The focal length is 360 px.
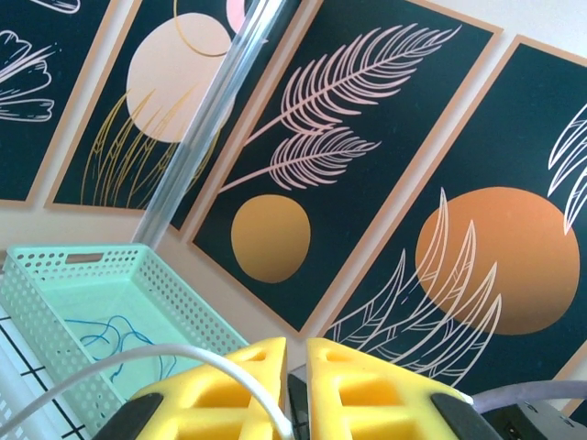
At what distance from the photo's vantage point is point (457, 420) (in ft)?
0.184

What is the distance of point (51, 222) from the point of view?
0.637 metres

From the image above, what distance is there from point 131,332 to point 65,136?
33.6cm

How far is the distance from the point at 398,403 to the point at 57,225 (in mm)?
732

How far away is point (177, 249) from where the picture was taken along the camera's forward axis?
820mm

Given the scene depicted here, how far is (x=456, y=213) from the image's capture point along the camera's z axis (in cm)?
58.6

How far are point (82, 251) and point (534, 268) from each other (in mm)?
724

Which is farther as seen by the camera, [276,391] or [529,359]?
[529,359]

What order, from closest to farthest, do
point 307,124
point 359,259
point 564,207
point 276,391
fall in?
point 276,391 → point 564,207 → point 359,259 → point 307,124

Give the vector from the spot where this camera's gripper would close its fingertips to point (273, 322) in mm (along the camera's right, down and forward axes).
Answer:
(-37, 164, 622)

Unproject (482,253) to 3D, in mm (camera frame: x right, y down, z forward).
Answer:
(302, 50, 569)

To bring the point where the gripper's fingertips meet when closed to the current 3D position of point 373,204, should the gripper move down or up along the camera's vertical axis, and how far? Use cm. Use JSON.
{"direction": "up", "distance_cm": 6.5}

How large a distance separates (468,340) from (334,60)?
0.541m

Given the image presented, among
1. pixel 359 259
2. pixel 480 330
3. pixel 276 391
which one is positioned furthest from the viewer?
pixel 359 259

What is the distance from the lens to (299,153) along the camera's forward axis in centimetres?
70.4

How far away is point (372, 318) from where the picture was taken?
63.8 centimetres

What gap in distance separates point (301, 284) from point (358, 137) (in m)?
0.295

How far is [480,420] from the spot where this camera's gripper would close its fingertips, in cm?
4.7

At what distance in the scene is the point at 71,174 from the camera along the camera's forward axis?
617mm

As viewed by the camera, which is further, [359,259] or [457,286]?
[359,259]

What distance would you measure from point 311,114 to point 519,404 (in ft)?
1.977

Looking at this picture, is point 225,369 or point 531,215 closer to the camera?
point 225,369

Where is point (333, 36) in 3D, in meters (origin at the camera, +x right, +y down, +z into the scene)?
(0.078, -0.350, 0.678)

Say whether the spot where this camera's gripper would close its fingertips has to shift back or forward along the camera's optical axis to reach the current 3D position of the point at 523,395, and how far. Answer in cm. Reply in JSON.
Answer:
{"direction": "forward", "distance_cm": 8.6}

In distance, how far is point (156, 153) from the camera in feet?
2.425

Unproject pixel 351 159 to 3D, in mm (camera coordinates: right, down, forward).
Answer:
(109, -115, 660)

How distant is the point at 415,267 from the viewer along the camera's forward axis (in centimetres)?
61.1
